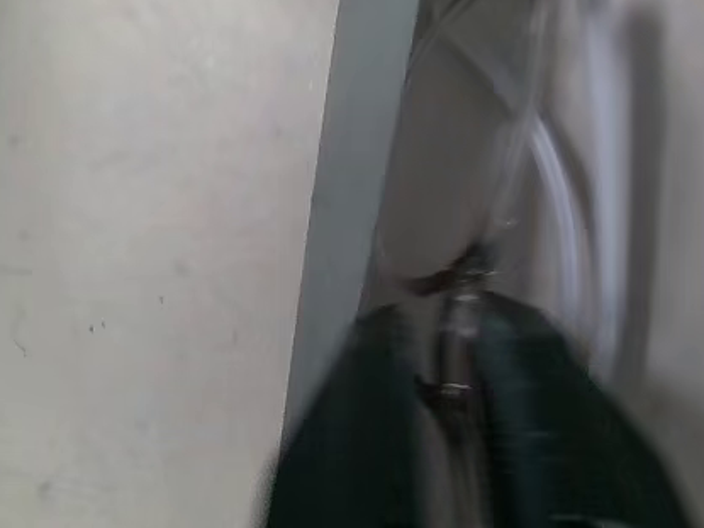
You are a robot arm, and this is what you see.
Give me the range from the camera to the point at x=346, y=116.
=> 9.8 cm
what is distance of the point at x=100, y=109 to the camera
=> 14.9 cm
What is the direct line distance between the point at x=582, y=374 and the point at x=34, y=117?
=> 13.6 cm
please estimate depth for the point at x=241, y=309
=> 12.7 cm
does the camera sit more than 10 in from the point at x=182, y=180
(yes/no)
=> no
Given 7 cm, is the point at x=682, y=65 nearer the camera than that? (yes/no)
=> no
